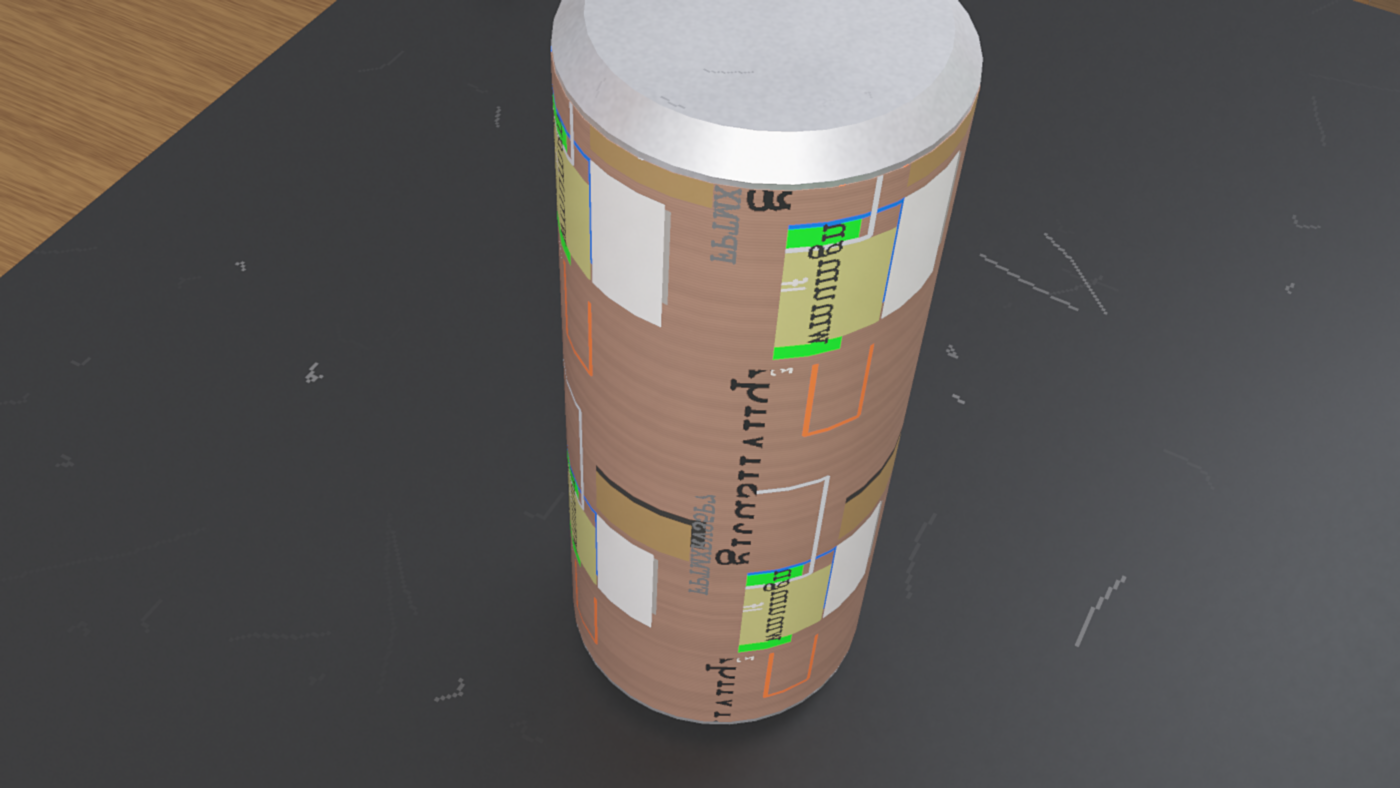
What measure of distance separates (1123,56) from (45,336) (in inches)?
10.86

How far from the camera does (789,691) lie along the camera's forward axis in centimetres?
26.2

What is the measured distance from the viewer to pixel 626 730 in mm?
267

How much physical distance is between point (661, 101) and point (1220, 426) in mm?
192

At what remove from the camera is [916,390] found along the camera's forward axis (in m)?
0.322

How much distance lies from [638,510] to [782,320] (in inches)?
1.96

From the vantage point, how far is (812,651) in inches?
10.03

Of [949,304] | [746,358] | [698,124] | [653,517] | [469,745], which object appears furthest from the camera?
[949,304]

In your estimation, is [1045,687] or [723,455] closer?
[723,455]

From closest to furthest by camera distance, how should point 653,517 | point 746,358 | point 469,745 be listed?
point 746,358
point 653,517
point 469,745

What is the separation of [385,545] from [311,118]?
5.15 inches

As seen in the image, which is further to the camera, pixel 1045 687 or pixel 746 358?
pixel 1045 687

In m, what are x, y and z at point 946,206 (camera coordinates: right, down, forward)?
(0.031, -0.024, 0.190)

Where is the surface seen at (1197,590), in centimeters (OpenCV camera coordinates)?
(9.6, 3.8, 29.2)

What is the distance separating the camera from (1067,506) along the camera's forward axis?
0.304 m

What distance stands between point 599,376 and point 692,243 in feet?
0.120

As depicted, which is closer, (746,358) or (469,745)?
(746,358)

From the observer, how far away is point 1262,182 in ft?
1.216

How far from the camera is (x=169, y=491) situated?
29.7 cm

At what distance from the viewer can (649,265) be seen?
184 mm

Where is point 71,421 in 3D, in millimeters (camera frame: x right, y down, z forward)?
(-128, 6, 307)

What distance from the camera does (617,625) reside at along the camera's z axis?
0.252 metres

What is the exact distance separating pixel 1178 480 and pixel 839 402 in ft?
0.441
